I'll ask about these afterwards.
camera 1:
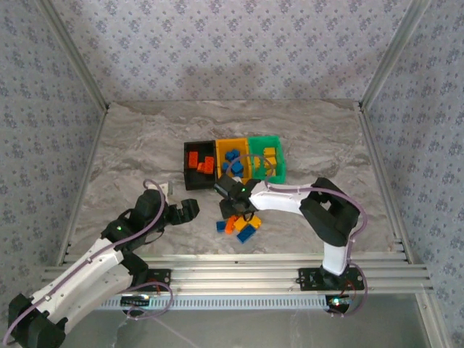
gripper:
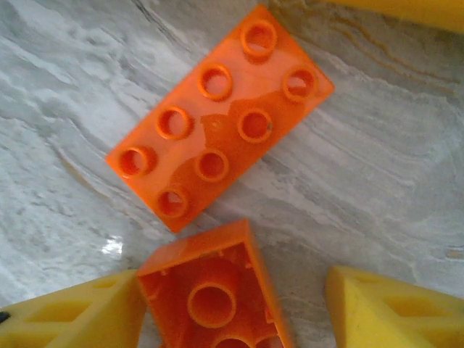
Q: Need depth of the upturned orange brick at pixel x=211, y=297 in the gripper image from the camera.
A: 8.1 cm.
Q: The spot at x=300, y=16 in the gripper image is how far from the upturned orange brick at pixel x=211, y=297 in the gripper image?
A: 8.7 cm.
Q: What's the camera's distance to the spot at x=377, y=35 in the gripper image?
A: 8.4 cm.
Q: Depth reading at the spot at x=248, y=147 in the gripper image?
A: 8.1 cm.
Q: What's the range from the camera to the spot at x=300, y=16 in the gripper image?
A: 8.5 cm.
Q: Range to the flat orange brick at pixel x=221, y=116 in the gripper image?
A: 8.0 cm.
